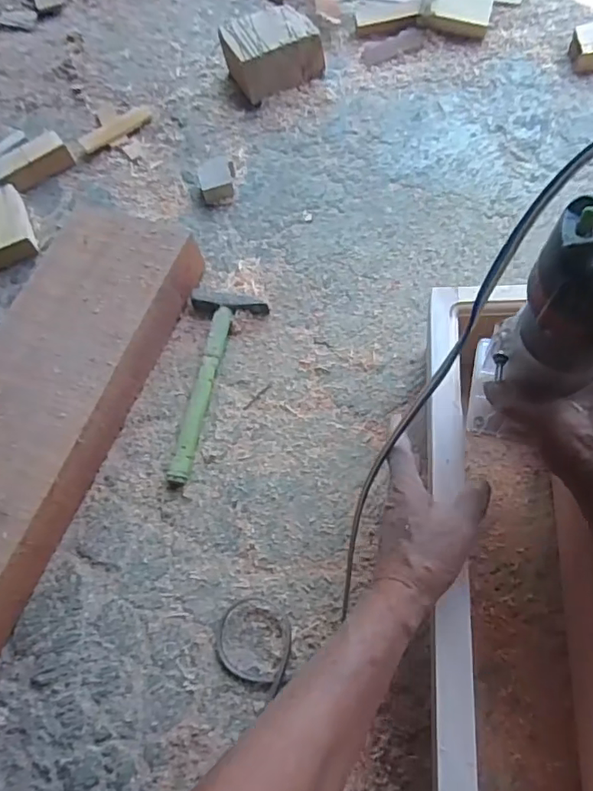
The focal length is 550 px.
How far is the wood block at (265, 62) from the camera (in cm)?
78.8
